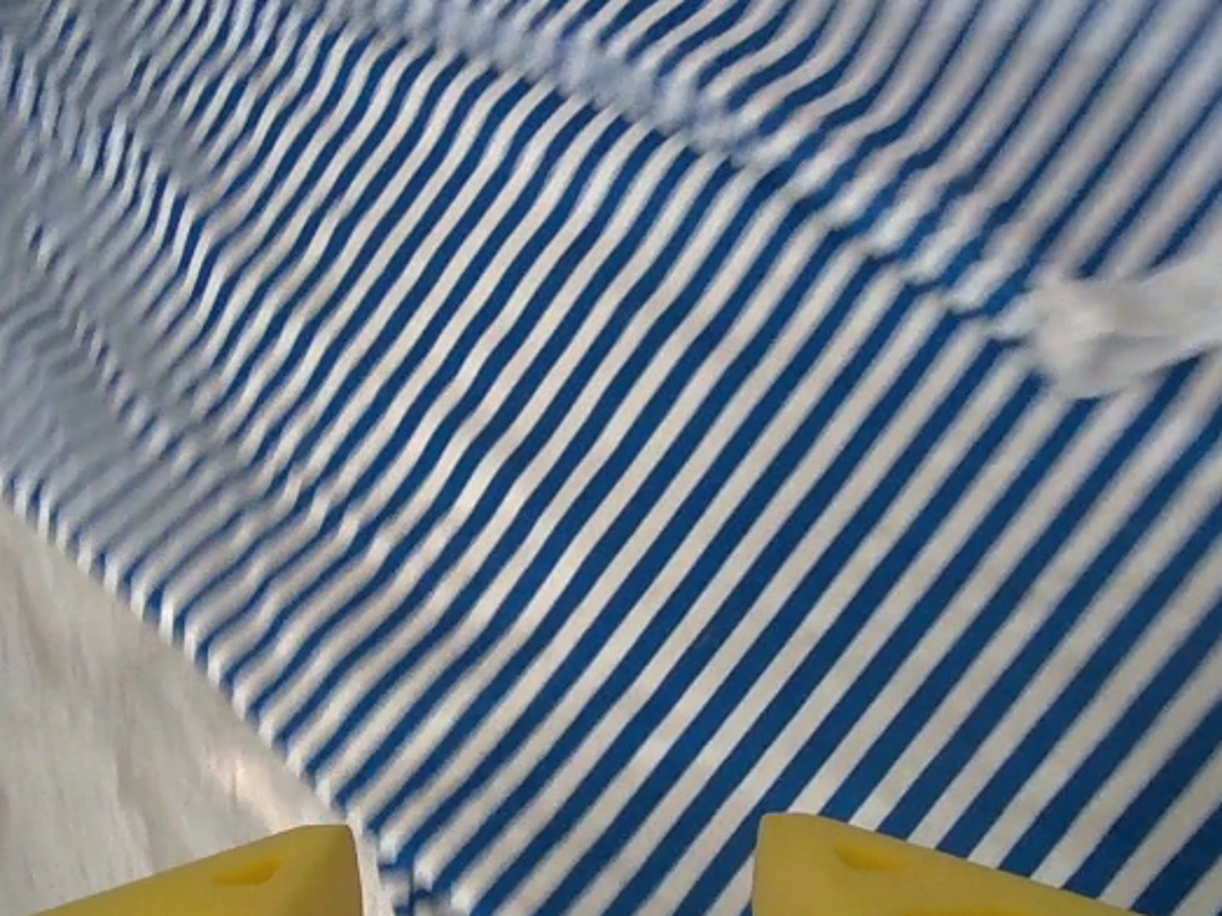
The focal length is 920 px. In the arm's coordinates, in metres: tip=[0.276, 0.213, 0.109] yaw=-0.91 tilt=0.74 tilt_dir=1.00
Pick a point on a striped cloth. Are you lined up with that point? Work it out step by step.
Striped cloth: pixel (489, 342)
Spot straight below the gripper: (694, 804)
Gap right in the picture ≈ -0.040 m
Gap up in the picture ≈ 0.103 m
Picture right, in the arm's axes = (cos(yaw), sin(yaw)) = (cos(-0.91), sin(-0.91)) = (0.614, -0.790)
Picture up, in the arm's axes = (-sin(yaw), cos(yaw)) = (0.790, 0.614)
Move = gap right × picture right + gap up × picture up = -0.040 × (0.614, -0.790) + 0.103 × (0.790, 0.614) = (0.057, 0.095) m
Goal = tip + move = (0.276, 0.213) + (0.057, 0.095) = (0.333, 0.308) m
Distance to move = √(0.057² + 0.095²) = 0.111 m
Lined up (within 0.02 m)? 0.111 ≥ 0.02, so no
